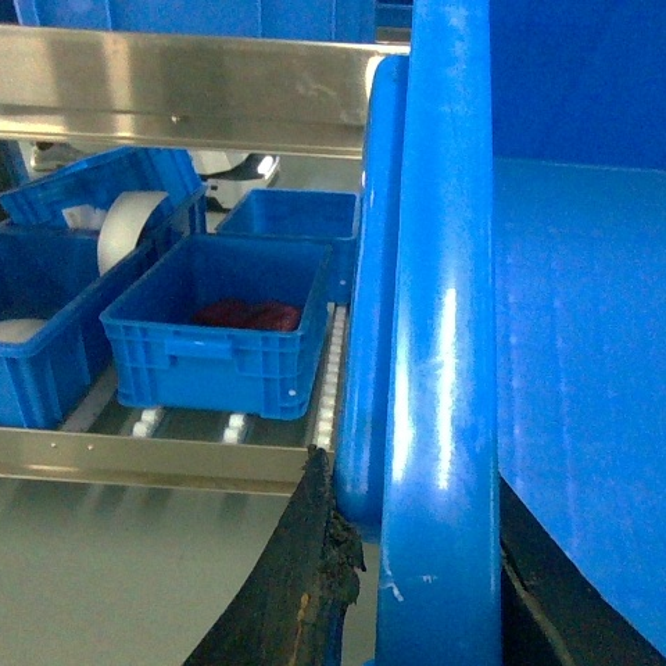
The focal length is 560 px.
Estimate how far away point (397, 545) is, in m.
0.069
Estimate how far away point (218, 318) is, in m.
1.220
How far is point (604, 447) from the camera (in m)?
0.242
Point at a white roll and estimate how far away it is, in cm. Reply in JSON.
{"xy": [124, 229], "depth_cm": 117.0}
